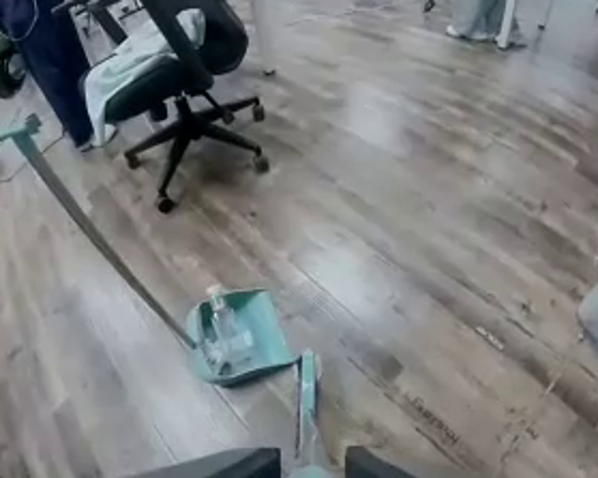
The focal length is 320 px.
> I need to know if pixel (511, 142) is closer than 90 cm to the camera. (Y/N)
N
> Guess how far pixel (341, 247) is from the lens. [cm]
98.7 cm
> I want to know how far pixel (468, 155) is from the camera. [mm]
1174 mm
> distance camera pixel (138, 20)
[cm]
333.8 cm
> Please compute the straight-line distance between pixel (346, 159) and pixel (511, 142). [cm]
71.2 cm
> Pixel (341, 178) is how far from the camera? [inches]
46.0 in
